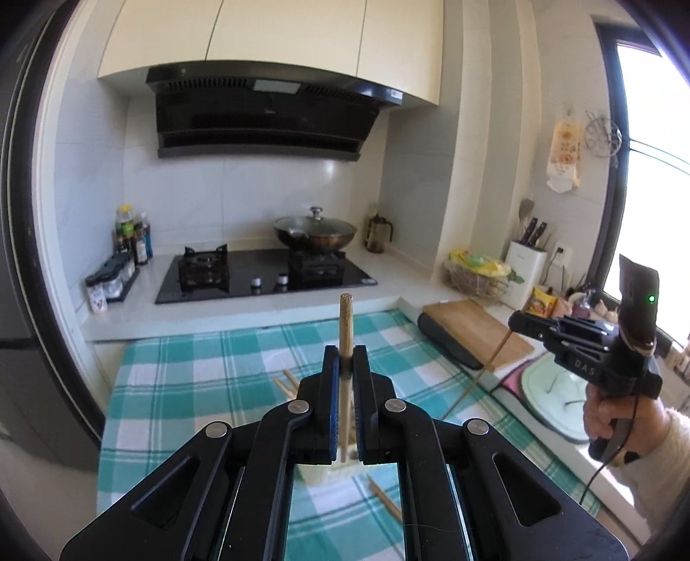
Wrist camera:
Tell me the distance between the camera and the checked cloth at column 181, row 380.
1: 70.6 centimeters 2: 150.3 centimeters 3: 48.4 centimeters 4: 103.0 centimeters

3: 48.4 centimeters

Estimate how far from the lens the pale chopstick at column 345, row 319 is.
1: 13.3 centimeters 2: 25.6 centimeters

1: 13.3 centimeters

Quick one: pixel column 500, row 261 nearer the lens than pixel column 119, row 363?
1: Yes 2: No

2: No

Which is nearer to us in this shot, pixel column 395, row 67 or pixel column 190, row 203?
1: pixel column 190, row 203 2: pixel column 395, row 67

2: pixel column 395, row 67

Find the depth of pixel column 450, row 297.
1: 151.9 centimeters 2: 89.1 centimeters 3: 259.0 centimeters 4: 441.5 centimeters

2: 89.1 centimeters

